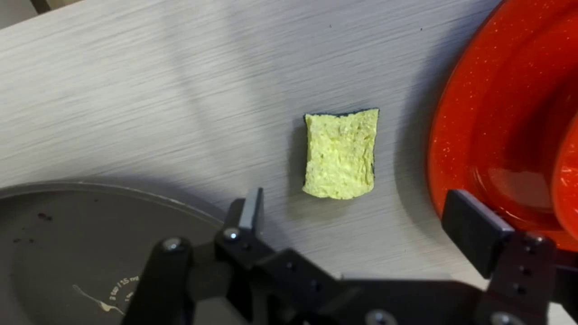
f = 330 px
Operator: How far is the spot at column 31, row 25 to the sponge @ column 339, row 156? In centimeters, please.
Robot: 22.2 centimeters.
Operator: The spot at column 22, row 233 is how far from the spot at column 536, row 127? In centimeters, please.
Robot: 41.7 centimeters.
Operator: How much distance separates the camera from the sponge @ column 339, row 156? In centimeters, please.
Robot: 24.1 centimeters.
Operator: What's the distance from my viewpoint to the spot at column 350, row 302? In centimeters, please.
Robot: 7.8 centimeters.
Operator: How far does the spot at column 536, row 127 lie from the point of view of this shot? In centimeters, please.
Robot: 24.1 centimeters.
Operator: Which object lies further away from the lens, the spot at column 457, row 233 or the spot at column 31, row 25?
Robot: The spot at column 31, row 25.
